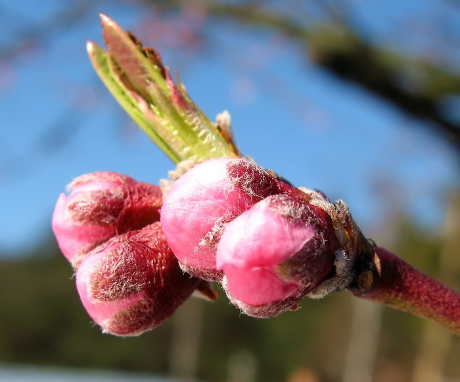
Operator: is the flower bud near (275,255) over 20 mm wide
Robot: No
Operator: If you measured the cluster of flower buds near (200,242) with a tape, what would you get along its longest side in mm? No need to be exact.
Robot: Around 29 mm
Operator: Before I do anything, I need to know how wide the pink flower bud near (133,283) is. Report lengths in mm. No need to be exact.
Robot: Around 10 mm
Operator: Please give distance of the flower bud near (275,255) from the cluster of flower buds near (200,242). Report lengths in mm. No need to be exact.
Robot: Around 8 mm
